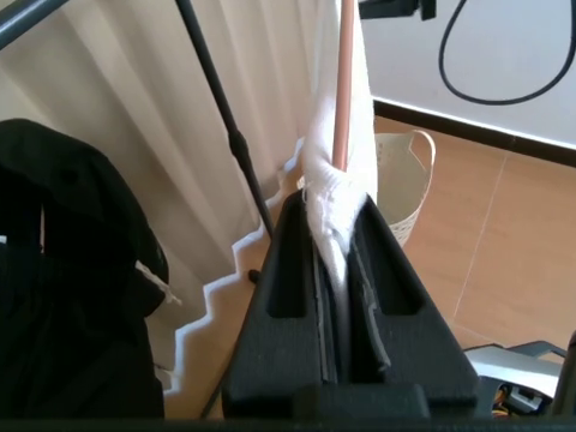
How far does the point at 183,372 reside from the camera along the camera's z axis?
133.1 centimetres

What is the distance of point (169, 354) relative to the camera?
1.301 meters

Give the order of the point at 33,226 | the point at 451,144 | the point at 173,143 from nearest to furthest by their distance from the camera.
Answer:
the point at 33,226 → the point at 173,143 → the point at 451,144

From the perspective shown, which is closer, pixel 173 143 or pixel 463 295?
pixel 173 143

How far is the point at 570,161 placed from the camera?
4.848 feet

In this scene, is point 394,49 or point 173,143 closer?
point 173,143

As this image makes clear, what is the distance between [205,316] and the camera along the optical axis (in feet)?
4.674

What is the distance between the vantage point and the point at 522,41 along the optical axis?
123.3 cm

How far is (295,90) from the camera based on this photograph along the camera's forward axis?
132.8 cm

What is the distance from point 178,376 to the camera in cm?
132.6

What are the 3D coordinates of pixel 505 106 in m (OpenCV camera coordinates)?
(0.834, -0.421, 1.456)

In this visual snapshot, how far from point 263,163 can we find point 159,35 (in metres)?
0.613

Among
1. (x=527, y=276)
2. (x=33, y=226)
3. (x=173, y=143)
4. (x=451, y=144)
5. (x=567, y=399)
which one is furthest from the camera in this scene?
(x=451, y=144)

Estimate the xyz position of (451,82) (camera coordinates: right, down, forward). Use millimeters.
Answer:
(644, -527, 1503)

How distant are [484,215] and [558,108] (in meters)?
0.451

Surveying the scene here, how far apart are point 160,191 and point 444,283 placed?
3.285 ft

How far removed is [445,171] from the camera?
1.621 metres

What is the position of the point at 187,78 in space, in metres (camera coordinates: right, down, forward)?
(-0.230, -0.316, 0.896)

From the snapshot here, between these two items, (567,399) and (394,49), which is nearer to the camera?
(567,399)

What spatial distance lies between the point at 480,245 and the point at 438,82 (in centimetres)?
66.8

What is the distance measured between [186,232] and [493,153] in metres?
1.300

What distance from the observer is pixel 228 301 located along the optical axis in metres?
1.445

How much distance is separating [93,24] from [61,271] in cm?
46.0
